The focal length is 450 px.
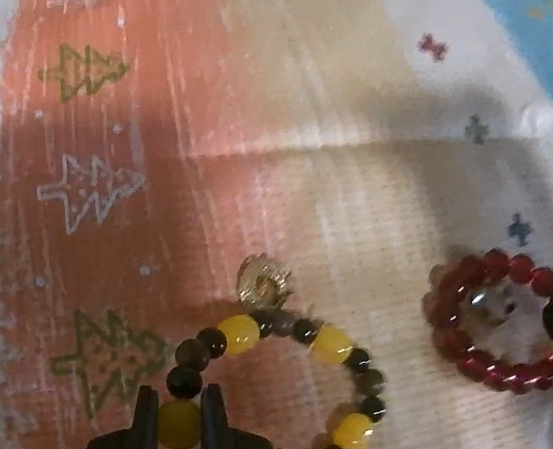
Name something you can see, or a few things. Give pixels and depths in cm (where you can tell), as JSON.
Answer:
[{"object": "small gold charm", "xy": [264, 280], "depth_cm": 16.4}, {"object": "yellow bracelet", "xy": [276, 386]}]

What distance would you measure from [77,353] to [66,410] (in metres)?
0.021

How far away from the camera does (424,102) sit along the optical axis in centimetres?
21.8

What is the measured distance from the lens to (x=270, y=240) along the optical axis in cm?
17.1

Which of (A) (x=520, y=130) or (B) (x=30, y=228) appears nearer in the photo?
(B) (x=30, y=228)

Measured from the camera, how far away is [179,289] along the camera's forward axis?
0.509 ft

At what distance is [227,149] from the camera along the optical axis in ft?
0.605

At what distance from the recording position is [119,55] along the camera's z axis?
0.196 meters

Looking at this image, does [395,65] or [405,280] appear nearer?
[405,280]

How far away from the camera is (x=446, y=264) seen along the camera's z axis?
18.2 cm

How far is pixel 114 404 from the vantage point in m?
0.132

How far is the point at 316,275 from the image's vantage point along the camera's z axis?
0.555 feet

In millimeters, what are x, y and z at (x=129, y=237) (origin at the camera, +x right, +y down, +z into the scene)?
(-54, 4, 159)

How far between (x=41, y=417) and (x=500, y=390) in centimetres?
18.0

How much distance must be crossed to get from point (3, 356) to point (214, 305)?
7.8 cm

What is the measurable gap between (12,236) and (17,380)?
0.183ft

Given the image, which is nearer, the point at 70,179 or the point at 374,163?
the point at 70,179

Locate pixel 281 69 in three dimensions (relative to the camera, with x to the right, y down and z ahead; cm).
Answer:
(0.5, -7.5, 20.9)
